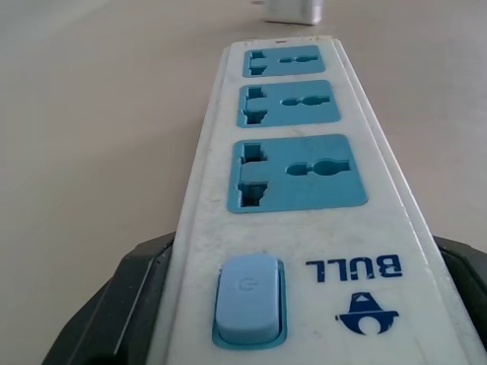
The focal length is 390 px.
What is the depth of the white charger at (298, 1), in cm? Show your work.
True span ≈ 4.6 cm
Edges: (263, 1), (322, 1)
Span in the image = 322 − 263 = 59 px
Distance = focal length × true span / span in the image = 390 × 4.6 / 59 = 30.4 cm
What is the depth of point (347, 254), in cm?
7.8
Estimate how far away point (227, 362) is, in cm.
6.3
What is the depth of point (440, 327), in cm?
6.5
